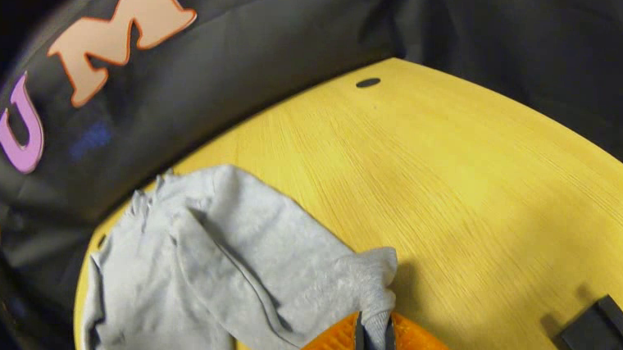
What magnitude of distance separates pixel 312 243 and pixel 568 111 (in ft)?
2.289

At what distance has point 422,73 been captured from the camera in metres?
0.502

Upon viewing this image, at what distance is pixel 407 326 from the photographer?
0.340 feet

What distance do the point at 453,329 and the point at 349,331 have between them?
94 mm

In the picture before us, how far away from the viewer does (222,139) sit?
0.634 m

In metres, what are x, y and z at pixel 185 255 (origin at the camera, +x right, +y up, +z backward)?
(-0.131, -0.084, -0.233)

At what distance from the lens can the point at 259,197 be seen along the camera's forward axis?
319 millimetres

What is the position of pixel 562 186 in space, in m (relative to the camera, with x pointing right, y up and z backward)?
(0.247, -0.003, -0.174)

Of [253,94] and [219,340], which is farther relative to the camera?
[253,94]

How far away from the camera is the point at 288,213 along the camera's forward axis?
28.6 centimetres

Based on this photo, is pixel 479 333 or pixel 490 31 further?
pixel 490 31

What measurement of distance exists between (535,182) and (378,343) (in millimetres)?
236

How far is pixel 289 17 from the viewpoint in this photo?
20.93 inches

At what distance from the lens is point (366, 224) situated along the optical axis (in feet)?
0.818

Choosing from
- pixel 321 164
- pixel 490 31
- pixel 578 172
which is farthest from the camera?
pixel 490 31

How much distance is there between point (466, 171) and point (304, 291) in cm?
21.5

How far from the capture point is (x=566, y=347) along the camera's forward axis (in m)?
0.075

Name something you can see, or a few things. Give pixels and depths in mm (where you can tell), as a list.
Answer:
- grey sweatshirt [206, 265]: 232 mm
- dark block-shaped fixture [603, 343]
- yellow wooden table [484, 183]: 224 mm
